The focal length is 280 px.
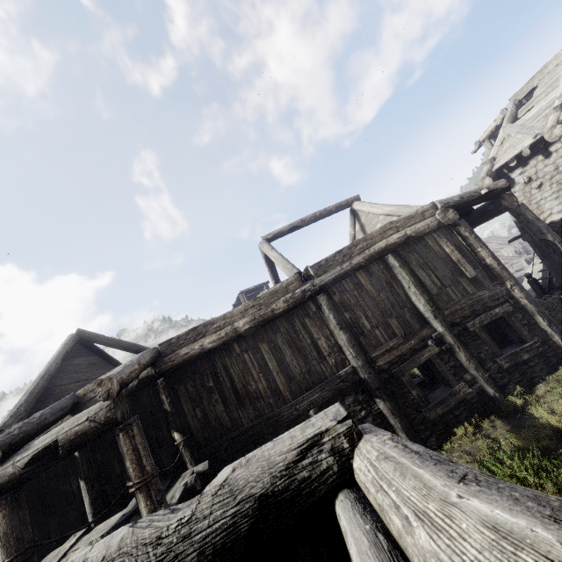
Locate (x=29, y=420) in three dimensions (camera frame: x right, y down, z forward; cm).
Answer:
(-524, 290, 586)

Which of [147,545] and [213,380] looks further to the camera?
[213,380]

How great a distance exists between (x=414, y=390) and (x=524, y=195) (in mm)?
9736

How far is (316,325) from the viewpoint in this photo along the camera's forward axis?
25.3 ft

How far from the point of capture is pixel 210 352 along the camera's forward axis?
7.53m

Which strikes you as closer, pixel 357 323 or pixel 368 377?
pixel 368 377

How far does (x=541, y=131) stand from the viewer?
9781mm

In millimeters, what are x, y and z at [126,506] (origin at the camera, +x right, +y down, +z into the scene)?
(-3642, 5323, 6641)

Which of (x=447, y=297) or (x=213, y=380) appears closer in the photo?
(x=213, y=380)

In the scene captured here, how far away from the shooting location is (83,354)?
40.6ft

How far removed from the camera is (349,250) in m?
8.21

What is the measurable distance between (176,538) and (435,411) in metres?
7.11

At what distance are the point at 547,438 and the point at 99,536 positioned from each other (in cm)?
876

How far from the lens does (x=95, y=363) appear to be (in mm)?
12773

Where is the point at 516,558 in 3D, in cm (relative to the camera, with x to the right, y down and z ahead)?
(46, 54, 55)

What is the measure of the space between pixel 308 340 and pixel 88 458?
6117mm

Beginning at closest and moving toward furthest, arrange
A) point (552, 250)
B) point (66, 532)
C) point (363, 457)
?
1. point (363, 457)
2. point (66, 532)
3. point (552, 250)

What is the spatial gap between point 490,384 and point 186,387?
25.5 ft

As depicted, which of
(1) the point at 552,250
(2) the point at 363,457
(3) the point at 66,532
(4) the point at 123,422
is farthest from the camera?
(1) the point at 552,250

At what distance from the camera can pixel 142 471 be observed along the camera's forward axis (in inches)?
192

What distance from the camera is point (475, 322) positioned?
760cm

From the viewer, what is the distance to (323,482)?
190 centimetres

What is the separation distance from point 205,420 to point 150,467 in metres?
2.16
